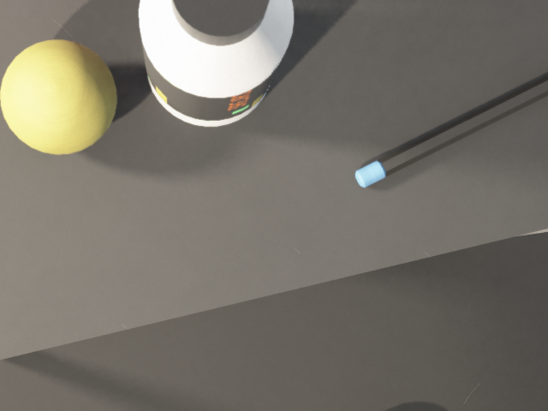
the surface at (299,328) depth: 76.1 centimetres
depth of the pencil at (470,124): 43.5 centimetres
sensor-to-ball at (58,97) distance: 38.6 centimetres
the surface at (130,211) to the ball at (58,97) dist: 6.2 centimetres
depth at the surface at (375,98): 44.0 centimetres
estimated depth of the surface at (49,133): 39.2 centimetres
